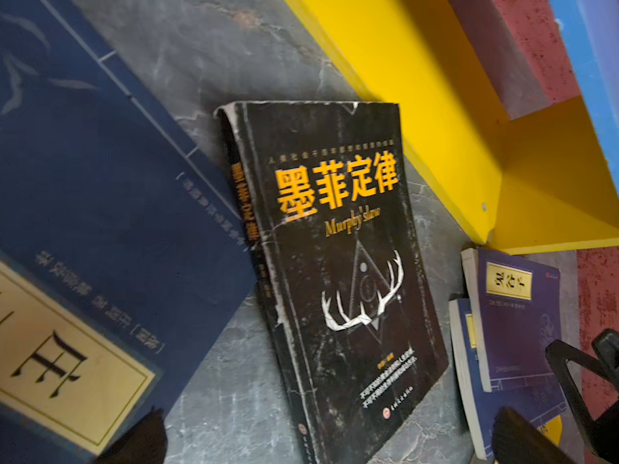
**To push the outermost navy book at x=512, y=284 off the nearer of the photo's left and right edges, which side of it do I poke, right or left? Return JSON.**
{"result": "left"}

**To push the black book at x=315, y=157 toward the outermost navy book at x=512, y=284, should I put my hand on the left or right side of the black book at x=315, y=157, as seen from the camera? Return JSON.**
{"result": "left"}

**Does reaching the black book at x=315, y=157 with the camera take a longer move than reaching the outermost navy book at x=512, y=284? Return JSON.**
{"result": "no"}

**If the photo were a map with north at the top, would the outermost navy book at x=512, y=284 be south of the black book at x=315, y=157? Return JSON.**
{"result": "yes"}

